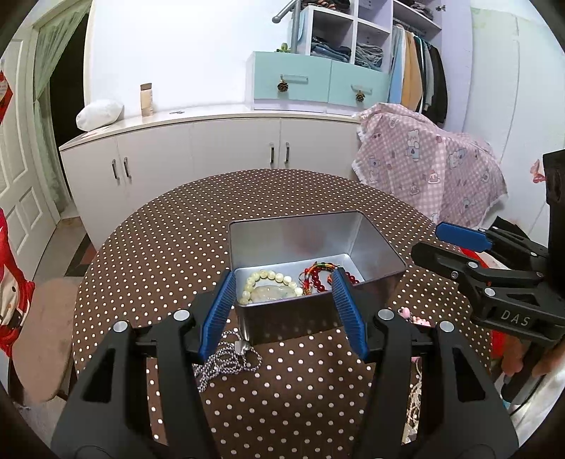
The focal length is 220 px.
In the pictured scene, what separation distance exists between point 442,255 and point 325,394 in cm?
13.5

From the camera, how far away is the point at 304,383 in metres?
0.137

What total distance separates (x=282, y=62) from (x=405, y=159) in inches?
27.21

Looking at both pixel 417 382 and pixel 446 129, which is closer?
pixel 417 382

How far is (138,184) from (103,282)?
83.8cm

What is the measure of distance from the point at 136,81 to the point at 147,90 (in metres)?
0.200

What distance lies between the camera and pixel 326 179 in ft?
1.472

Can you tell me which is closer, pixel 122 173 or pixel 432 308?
pixel 432 308

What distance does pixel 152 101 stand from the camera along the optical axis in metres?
1.015

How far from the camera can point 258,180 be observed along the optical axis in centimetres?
42.3

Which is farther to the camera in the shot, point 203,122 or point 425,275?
point 203,122

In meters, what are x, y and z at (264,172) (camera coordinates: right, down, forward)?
(-0.042, -0.097, 0.456)

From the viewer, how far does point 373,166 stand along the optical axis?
1027mm

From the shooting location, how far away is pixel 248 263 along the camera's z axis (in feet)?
0.765

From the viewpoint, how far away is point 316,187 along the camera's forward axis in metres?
0.419

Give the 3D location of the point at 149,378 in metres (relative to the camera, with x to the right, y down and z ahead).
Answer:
(-0.112, 0.133, 0.118)

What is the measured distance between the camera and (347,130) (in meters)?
0.968

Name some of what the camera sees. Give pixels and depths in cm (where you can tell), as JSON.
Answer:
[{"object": "silver ball chain", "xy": [226, 364]}, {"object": "polka-dot table", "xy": [170, 247], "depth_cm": 25.3}, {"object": "pale bead bracelet", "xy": [270, 281]}, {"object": "red bead bracelet", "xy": [315, 280]}, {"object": "metal tin", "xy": [293, 318], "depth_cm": 14.8}]
